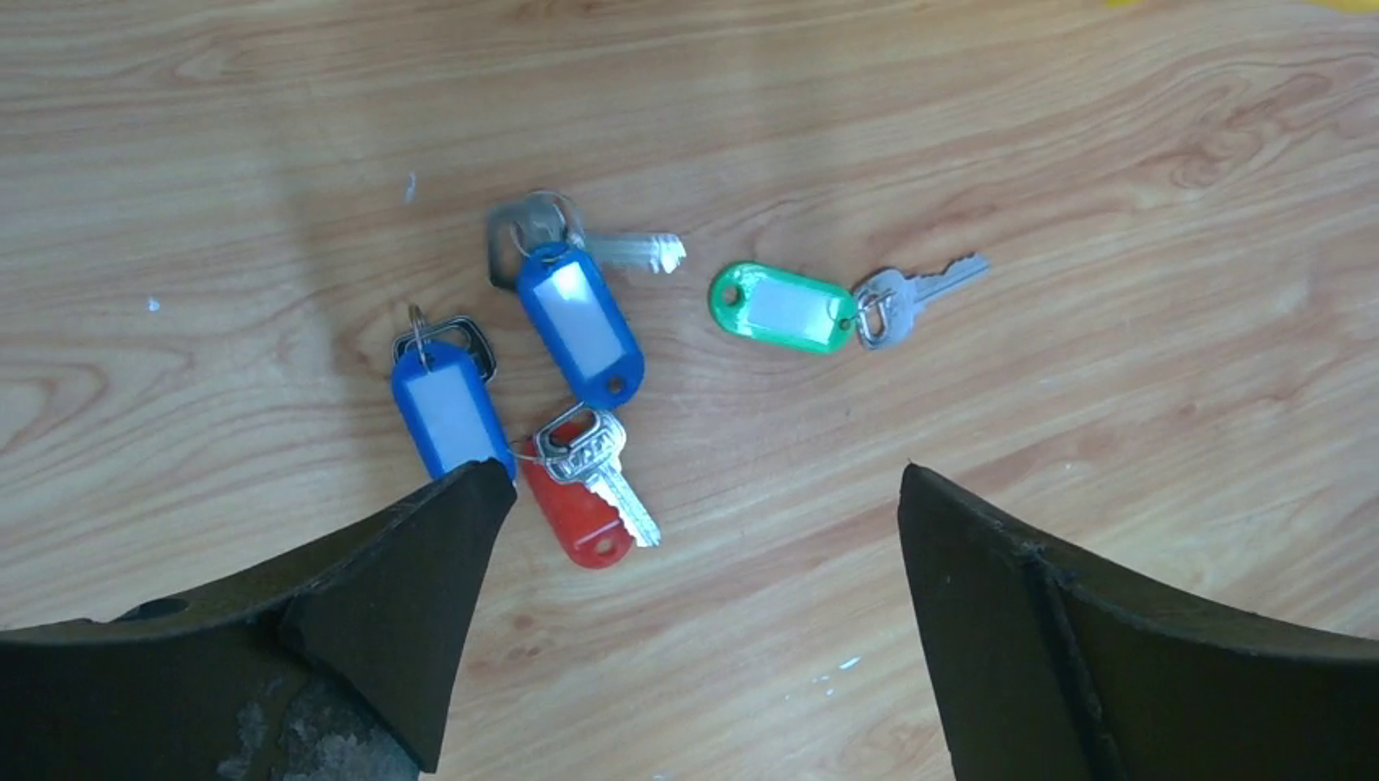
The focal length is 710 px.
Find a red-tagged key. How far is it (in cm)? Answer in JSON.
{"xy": [581, 516], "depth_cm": 20.8}
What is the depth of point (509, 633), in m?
0.214
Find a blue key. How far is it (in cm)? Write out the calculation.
Position in the image: (561, 288)
Endpoints: (538, 246), (623, 402)
Apparent span = √((623 − 538)² + (402 − 246)²) = 178 px
Real span ≈ 4.7 cm
Distance from the camera = focal length × real span ÷ apparent span = 710 × 4.7 ÷ 178 = 18.7 cm
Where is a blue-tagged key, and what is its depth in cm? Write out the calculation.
Position in the image: (443, 370)
Endpoints: (397, 405), (484, 388)
Apparent span = √((484 − 397)² + (405 − 388)²) = 89 px
Real span ≈ 2.2 cm
Distance from the camera = focal length × real span ÷ apparent span = 710 × 2.2 ÷ 89 = 17.6 cm
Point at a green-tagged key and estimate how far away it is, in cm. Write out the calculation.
Position in the image: (778, 308)
Endpoints: (773, 343), (791, 274)
Apparent span = √((791 − 773)² + (343 − 274)²) = 71 px
Real span ≈ 2.1 cm
Distance from the camera = focal length × real span ÷ apparent span = 710 × 2.1 ÷ 71 = 21.0 cm
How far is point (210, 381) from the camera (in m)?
0.170
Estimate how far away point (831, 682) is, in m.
0.263
